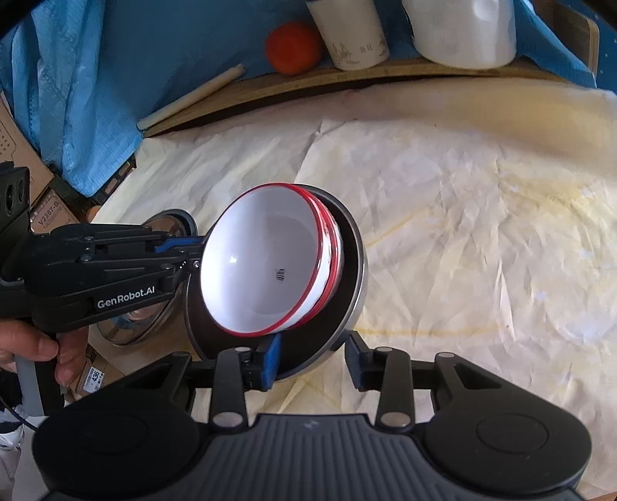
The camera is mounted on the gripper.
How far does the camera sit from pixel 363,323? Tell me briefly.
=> Maybe 18.7 centimetres.
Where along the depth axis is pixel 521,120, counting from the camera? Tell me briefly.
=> 19.5 centimetres or so.
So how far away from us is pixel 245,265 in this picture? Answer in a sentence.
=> It's 16.4 centimetres away.
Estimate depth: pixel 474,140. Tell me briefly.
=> Somewhere near 23.0 centimetres.
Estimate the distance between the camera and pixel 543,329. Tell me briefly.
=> 13.6 centimetres.
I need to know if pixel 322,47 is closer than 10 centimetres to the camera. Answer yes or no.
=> No
